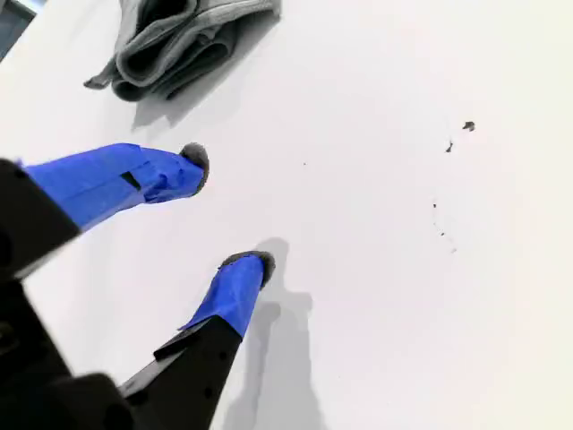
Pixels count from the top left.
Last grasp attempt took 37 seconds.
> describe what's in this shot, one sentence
A black gripper with blue-wrapped, grey-tipped fingers is over a white surface with a few dark marks and a folded grey cloth near the top.
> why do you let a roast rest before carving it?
Resting lets the juices settle so the meat stays moist when cut.
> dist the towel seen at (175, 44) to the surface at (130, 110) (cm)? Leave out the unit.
8.3
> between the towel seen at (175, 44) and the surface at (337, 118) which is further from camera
towel seen at (175, 44)
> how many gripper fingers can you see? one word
Two
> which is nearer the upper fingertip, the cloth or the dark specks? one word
Cloth
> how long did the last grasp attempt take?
The last grasp attempt took 37 seconds.
